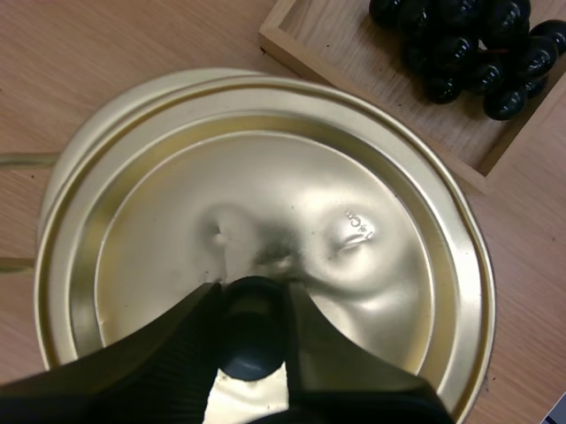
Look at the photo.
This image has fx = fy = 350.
Checking: how far is the spot at pixel 252,373 from my camera right now?
Answer: Approximately 111 millimetres.
Which one is farther, camera-wise: the spot at pixel 9,170 or the spot at pixel 313,114?
Answer: The spot at pixel 9,170.
Estimate the distance from the camera to the spot at pixel 473,154.
Answer: Approximately 209 millimetres.
What is the depth separation between the spot at pixel 210,106 and the spot at pixel 473,190, the farther of the two?
Answer: Approximately 73 millimetres.
Depth to the spot at pixel 363,75, please.
Answer: Approximately 203 millimetres.
need distance the spot at pixel 313,114 to the spot at pixel 210,106
Answer: Approximately 38 millimetres.
